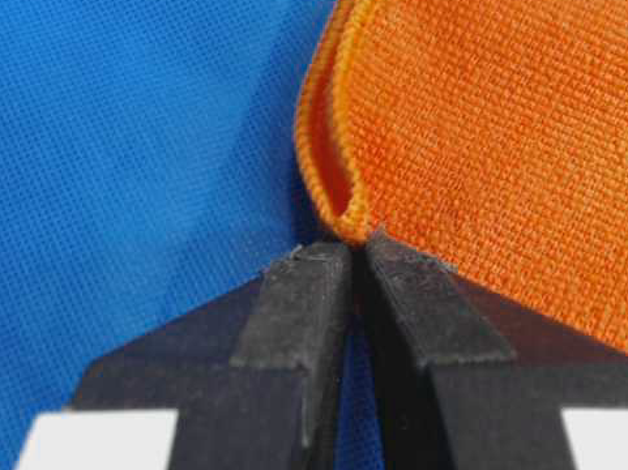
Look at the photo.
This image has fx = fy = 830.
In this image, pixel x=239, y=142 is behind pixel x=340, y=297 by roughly 3 centimeters.
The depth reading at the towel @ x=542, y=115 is 16 centimeters.
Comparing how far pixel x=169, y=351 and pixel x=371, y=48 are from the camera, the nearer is pixel x=169, y=351.
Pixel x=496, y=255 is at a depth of 15 centimeters.
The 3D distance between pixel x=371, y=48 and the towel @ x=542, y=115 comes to 4 centimeters.
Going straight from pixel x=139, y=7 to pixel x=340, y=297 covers 8 centimeters.
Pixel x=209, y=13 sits 17 centimeters from the camera.
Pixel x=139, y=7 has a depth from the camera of 17 centimeters.
